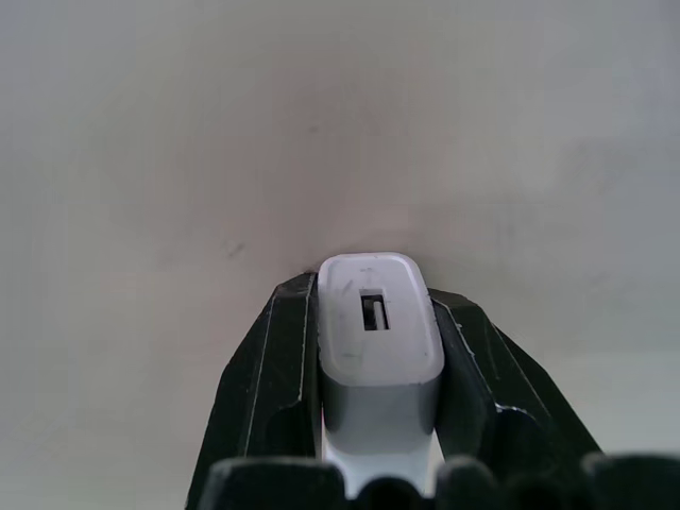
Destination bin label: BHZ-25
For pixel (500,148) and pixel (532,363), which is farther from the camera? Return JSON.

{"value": "pixel (500,148)"}

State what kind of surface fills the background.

A plain, pale greyish surface

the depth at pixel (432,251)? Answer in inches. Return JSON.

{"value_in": 4.3}

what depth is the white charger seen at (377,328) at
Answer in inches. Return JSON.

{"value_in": 3.2}

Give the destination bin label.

BHZ-25

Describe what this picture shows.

A white charger-like block with a small rectangular port is held between the black jaws of a gripper, in front of a plain pale surface.

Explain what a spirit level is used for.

A spirit level is used to check whether a surface is perfectly horizontal or vertical.

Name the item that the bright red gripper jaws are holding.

The jaws are black, holding a white charger.

